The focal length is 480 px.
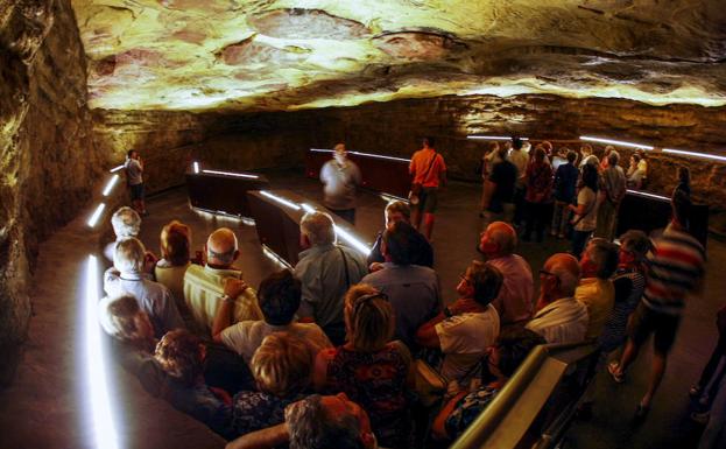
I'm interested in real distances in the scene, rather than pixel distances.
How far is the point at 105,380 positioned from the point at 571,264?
2.90 meters

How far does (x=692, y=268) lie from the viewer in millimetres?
3627

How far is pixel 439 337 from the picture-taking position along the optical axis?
2734 millimetres

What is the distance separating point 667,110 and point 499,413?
1054 cm

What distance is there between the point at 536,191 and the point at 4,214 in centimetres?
656

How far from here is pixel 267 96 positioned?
10.1 metres

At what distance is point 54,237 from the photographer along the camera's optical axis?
17.5 ft

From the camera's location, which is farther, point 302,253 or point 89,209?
point 89,209

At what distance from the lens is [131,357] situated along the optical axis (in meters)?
2.41

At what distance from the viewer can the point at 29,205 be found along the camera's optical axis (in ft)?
15.6

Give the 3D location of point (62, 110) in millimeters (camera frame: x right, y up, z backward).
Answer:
(-4029, 1530, -6375)

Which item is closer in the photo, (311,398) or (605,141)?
(311,398)

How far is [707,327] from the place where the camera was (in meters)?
5.05

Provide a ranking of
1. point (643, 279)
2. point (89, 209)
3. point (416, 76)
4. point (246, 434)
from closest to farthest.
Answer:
point (246, 434)
point (643, 279)
point (89, 209)
point (416, 76)

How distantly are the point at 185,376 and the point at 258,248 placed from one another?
5.49m

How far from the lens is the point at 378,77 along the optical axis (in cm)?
835

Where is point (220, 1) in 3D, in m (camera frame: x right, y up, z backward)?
(-1.28, 2.00, -4.27)

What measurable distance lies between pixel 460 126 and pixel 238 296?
1140 centimetres

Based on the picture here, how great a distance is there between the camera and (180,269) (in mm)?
3395

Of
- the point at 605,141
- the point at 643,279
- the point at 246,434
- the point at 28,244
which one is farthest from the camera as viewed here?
the point at 605,141

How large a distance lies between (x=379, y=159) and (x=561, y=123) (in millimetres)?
4647

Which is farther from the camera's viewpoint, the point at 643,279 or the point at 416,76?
the point at 416,76

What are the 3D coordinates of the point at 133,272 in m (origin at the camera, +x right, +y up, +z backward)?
(-1.46, -0.30, -3.03)
